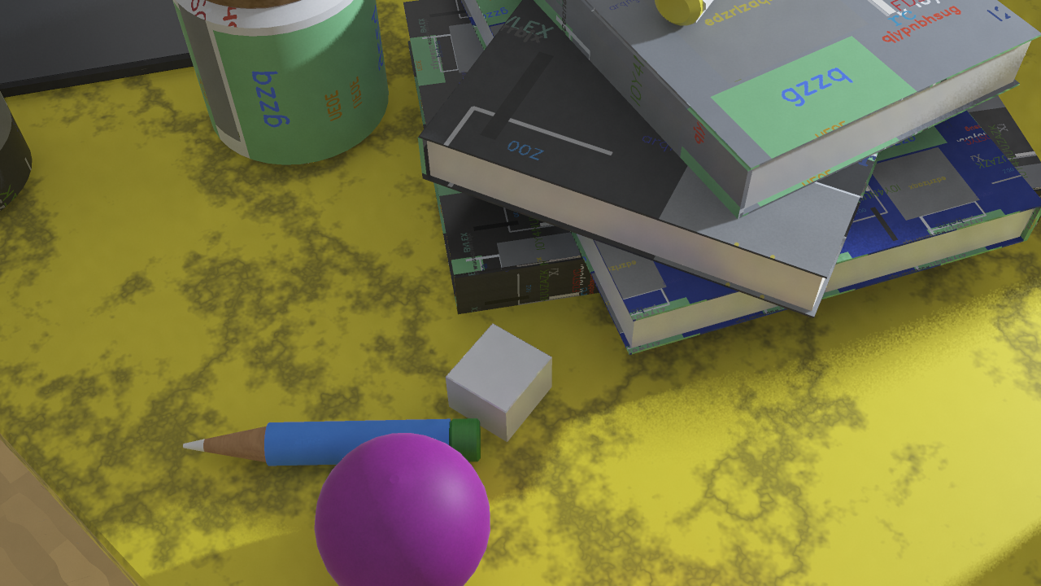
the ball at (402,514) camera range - 337 mm
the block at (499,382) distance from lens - 405 mm
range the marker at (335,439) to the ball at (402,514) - 70 mm
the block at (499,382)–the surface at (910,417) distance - 154 mm
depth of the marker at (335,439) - 398 mm
